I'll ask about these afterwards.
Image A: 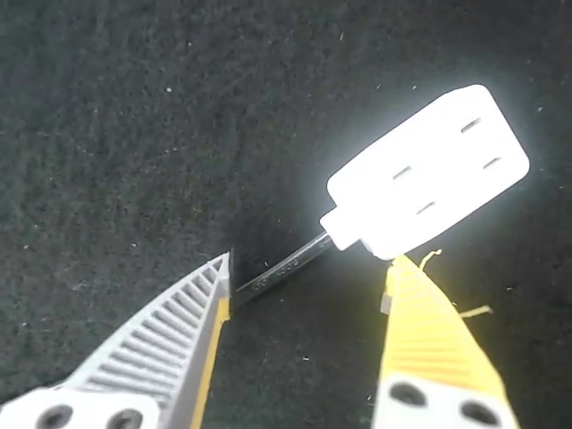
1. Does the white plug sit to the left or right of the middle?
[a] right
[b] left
[a] right
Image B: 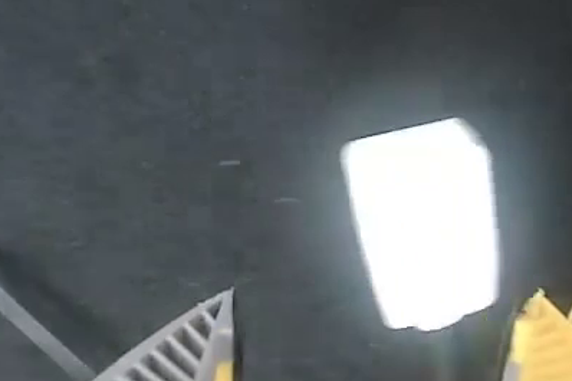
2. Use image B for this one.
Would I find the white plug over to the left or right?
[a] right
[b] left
[a] right
